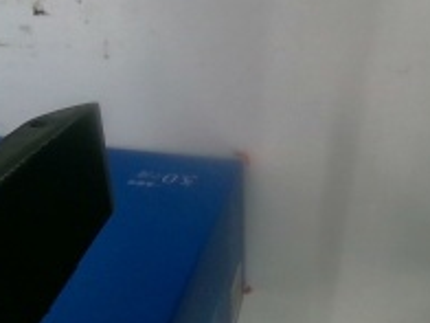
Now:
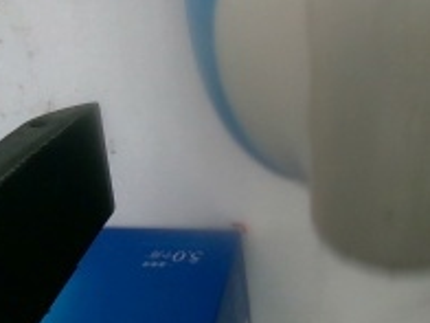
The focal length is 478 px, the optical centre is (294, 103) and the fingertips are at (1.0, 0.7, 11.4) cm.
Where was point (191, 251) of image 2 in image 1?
[185, 175]
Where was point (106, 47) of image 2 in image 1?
out of view
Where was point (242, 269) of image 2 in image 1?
[240, 203]
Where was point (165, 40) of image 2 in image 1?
out of view
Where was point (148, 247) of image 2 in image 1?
[138, 168]
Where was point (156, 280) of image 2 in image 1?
[142, 203]
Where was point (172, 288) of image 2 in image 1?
[158, 216]
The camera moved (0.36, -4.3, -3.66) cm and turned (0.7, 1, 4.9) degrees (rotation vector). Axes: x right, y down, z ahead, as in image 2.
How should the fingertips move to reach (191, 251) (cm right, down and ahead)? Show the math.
Match in image 1: (185, 175)
Lens distortion: small
With the camera's turn undone = (185, 175) rotated by (-0.7, -1, -4.9) degrees = (183, 191)
Parallax in y = 191 - 251 = -60 px
Pixels from centre = 191 - 103 = 88 px
Depth = (focal length * move down - pixels from centre * move ahead) / parallax = (478 * (-4.3) - 88 * (-3.66)) / (-60) = (-2055.4 - (-322.08)) / (-60) = -1733.32 / (-60) = 28.9 cm
Right of the camera = (x - centre x) * depth / focal length = (191 - 294) * 28.9 / 478 = -6.2 cm
Down from the camera = (y - centre y) * depth / focal length = (251 - 103) * 28.9 / 478 = 8.9 cm
Offset = (right, down, depth) - fingertips = (-6.2, 8.9, 28.9) - (1.0, 0.7, 11.4) = (-7.2, 8.2, 17.5) cm
Between the fingers? no
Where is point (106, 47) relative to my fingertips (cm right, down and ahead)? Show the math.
Match in image 1: out of view, so can't triangulate
Depth ≈ 27.2 cm
Right of the camera = (x - centre x) * depth / focal length = (106 - 294) * 27.2 / 478 = -10.7 cm
Down from the camera = (y - centre y) * depth / focal length = (47 - 103) * 27.2 / 478 = -3.2 cm
Offset = (right, down, depth) - fingertips = (-10.7, -3.2, 27.2) - (1.0, 0.7, 11.4) = (-11.7, -3.9, 15.8) cm
Between the fingers? no
